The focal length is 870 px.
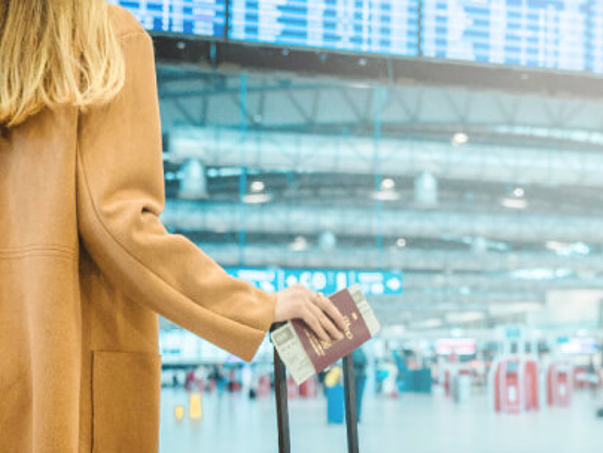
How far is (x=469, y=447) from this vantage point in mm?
8318

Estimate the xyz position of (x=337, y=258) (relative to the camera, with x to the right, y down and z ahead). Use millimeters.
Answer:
(955, 842, 22450)

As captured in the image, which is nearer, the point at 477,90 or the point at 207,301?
the point at 207,301

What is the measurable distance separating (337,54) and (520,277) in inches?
1007

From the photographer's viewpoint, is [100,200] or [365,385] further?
[365,385]

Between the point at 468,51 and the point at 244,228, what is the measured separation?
12.8 meters

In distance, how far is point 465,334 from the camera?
35564 millimetres

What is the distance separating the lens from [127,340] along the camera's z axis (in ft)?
4.08

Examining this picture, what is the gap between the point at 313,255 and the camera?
70.4ft

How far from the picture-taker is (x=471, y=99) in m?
18.3

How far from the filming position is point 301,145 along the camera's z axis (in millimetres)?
13660

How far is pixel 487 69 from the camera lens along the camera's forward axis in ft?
15.9

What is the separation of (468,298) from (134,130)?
32.2 meters

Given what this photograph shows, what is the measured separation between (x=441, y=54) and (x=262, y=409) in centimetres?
1441

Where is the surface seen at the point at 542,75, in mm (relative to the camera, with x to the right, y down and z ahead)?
(1378, -858, 4903)

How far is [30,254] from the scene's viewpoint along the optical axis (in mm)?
1179

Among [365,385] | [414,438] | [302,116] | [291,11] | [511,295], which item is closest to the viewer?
[291,11]

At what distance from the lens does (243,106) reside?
12.6 meters

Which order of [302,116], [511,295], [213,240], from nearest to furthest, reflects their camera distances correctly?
[302,116] < [213,240] < [511,295]

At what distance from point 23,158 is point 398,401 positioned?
20358mm

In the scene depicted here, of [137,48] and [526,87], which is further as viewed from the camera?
[526,87]

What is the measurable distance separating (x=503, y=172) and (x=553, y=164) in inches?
38.7

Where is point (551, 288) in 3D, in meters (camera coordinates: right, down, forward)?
(8.99, 2.21, 30.40)
